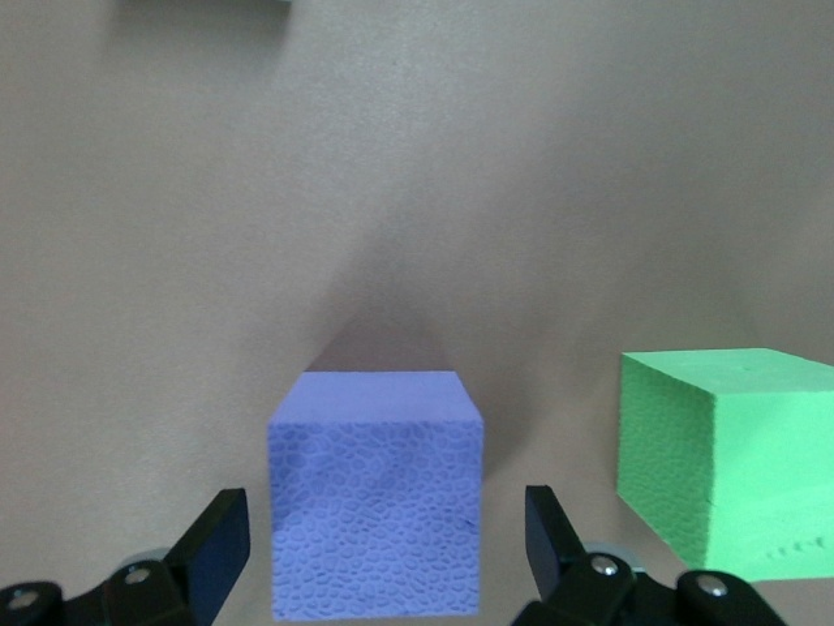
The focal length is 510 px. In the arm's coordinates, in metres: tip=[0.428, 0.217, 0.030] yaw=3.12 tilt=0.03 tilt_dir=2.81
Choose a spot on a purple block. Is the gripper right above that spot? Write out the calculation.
Purple block: pixel (374, 450)
Going straight down, the gripper lands at: (386, 498)
Offset right in the picture: about -0.002 m
Offset up in the picture: about 0.026 m
Picture right, in the arm's axes = (cos(yaw), sin(yaw)) = (cos(3.12), sin(3.12)) = (-1.000, 0.022)
Picture up, in the arm's axes = (-sin(yaw), cos(yaw)) = (-0.022, -1.000)
Move = offset right * picture right + offset up * picture up = -0.002 * (-1.000, 0.022) + 0.026 * (-0.022, -1.000) = (0.001, -0.026) m
Goal = tip + move = (0.428, 0.217) + (0.001, -0.026) = (0.429, 0.191) m
Distance to move = sqrt(0.001^2 + (-0.026)^2) = 0.026 m
Lined up (within 0.02 m)? 0.026 >= 0.02, so no
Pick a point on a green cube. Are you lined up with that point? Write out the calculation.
Green cube: pixel (727, 429)
Going straight down, the gripper lands at: (386, 498)
Offset right in the picture: about 0.100 m
Offset up in the picture: about 0.027 m
Picture right, in the arm's axes = (cos(yaw), sin(yaw)) = (cos(3.12), sin(3.12)) = (-1.000, 0.022)
Picture up, in the arm's axes = (-sin(yaw), cos(yaw)) = (-0.022, -1.000)
Move = offset right * picture right + offset up * picture up = 0.100 * (-1.000, 0.022) + 0.027 * (-0.022, -1.000) = (-0.101, -0.025) m
Goal = tip + move = (0.428, 0.217) + (-0.101, -0.025) = (0.327, 0.192) m
Distance to move = sqrt((-0.101)^2 + (-0.025)^2) = 0.104 m
Lined up (within 0.02 m)? 0.104 >= 0.02, so no
